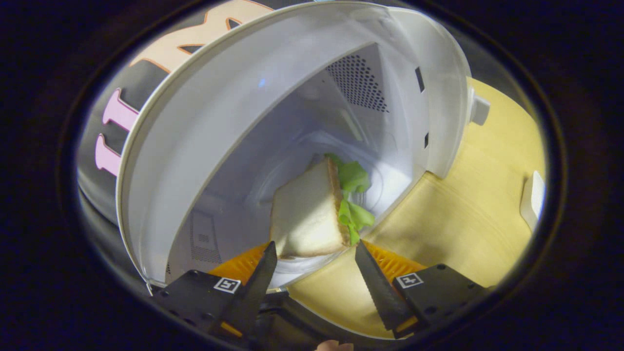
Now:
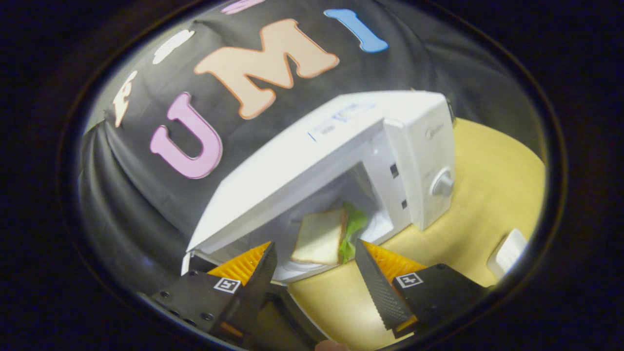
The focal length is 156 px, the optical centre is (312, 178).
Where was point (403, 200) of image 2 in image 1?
[426, 133]
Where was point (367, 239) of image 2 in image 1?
[380, 203]
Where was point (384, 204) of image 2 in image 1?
[409, 137]
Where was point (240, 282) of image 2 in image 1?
on the gripper
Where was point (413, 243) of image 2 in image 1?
[435, 198]
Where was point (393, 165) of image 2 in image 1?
[415, 64]
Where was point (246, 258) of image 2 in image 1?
on the gripper
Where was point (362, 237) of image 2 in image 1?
[371, 202]
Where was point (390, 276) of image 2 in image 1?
on the gripper
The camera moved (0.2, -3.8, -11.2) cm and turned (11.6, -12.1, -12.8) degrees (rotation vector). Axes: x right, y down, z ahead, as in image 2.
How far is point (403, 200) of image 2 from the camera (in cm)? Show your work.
Same point in image 1: (426, 133)
Lens distortion: too large to triangulate
Estimated depth ≈ 20.6 cm
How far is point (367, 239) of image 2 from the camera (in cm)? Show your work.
Same point in image 1: (380, 203)
Lens distortion: too large to triangulate
Estimated depth ≈ 25.6 cm
